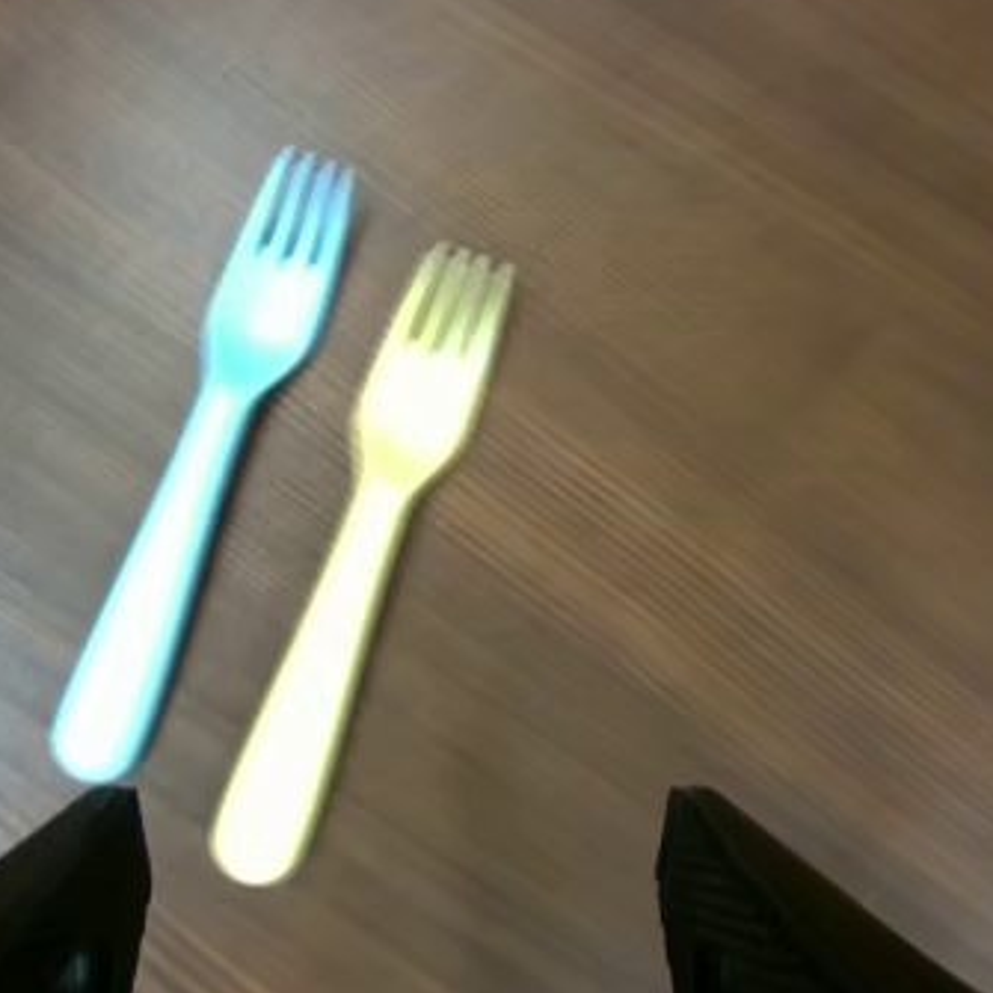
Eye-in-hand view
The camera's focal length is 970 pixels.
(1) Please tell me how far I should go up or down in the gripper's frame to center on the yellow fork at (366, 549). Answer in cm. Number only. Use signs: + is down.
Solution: 4.3
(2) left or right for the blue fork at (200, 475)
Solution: left
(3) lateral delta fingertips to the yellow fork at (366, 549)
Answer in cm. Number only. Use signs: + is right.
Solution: -1.1
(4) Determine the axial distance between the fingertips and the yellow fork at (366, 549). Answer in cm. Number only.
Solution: 13.2
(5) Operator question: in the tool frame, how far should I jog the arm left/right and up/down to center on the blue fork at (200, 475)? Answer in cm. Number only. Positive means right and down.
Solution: (-5.2, 2.8)
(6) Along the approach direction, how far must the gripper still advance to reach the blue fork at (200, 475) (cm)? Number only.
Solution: 14.3
